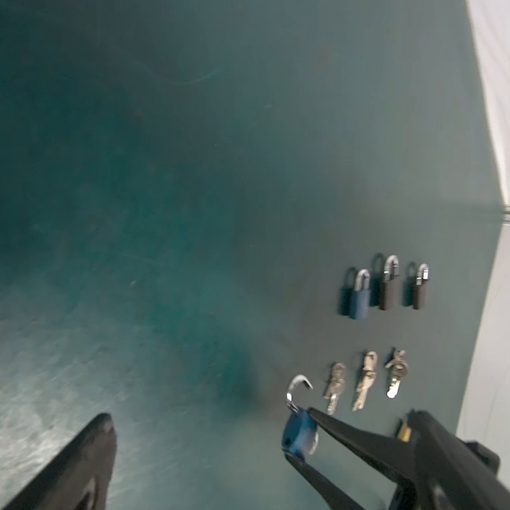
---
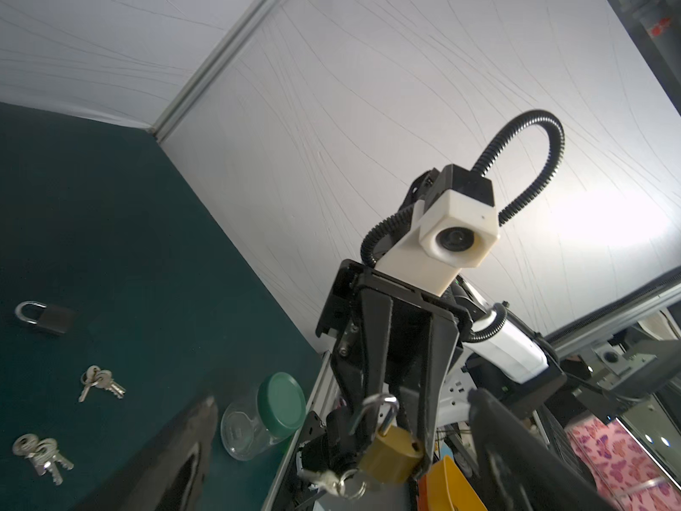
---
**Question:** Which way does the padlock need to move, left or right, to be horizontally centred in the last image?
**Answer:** Right

